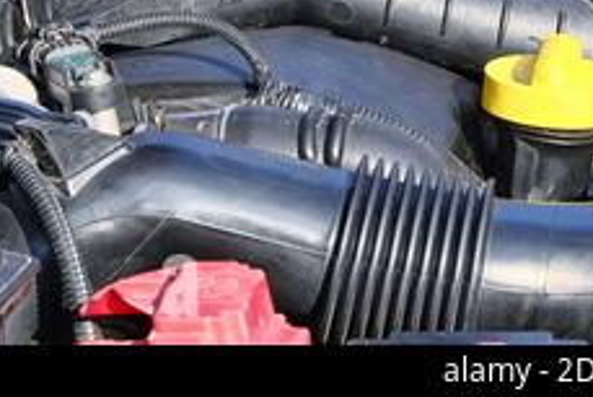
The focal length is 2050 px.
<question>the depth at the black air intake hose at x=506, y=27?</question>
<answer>About 1.13 meters.</answer>
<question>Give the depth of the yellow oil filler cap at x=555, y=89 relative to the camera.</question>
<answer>About 1.02 meters.</answer>
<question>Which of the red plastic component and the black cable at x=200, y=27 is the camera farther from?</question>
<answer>The black cable.</answer>
